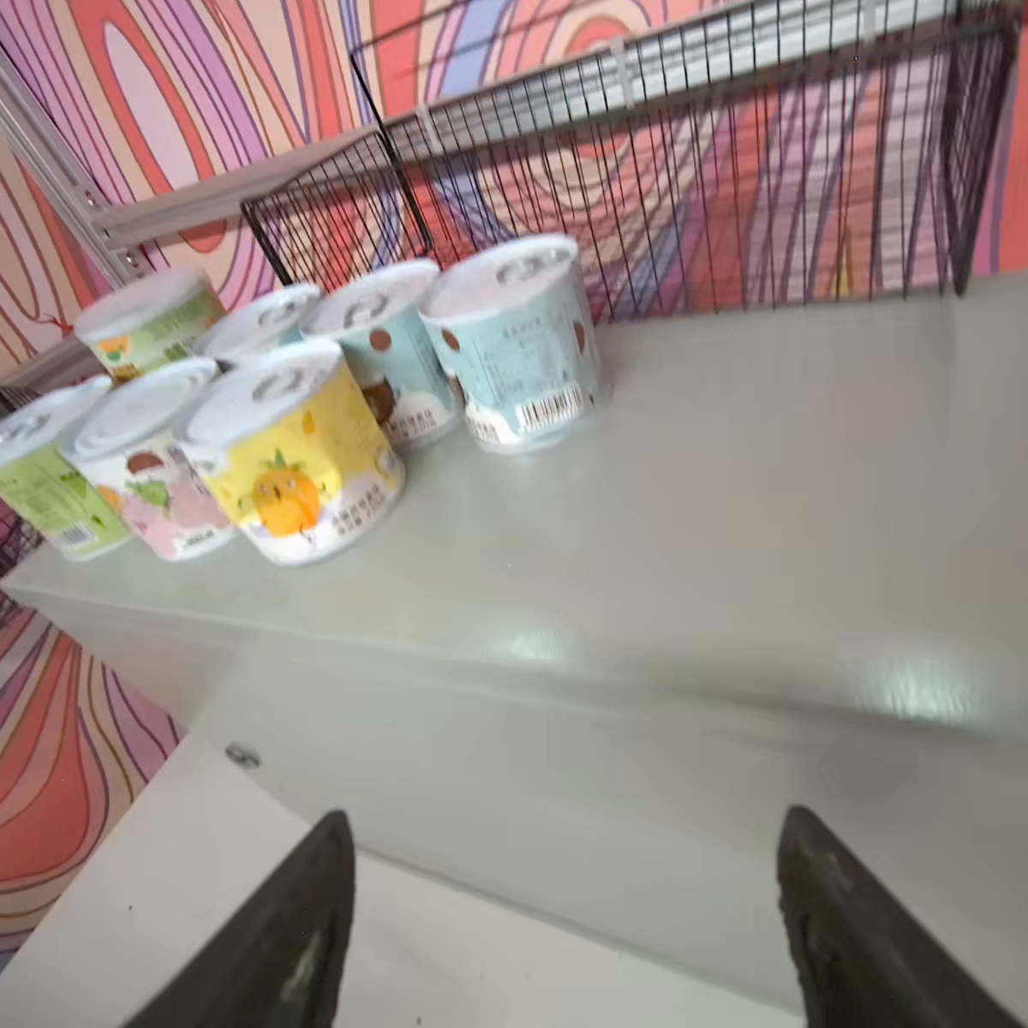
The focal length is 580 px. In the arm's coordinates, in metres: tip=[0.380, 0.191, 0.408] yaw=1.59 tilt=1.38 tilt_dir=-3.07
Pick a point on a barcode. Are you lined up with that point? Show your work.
Barcode: pixel (558, 409)
Going straight down, the gripper lands at: (609, 941)
Offset right in the picture ~ -0.003 m
Offset up in the picture ~ 0.183 m
Picture right, in the arm's axes = (cos(yaw), sin(yaw)) = (cos(1.59), sin(1.59)) = (-0.019, 1.000)
Picture up, in the arm's axes = (-sin(yaw), cos(yaw)) = (-1.000, -0.019)
Move = offset right * picture right + offset up * picture up = -0.003 * (-0.019, 1.000) + 0.183 * (-1.000, -0.019) = (-0.183, -0.006) m
Target = tip + move = (0.380, 0.191) + (-0.183, -0.006) = (0.197, 0.185) m
Distance to move = sqrt((-0.183)**2 + (-0.006)**2) = 0.183 m
Lined up (within 0.02 m)? 0.183 >= 0.02, so no
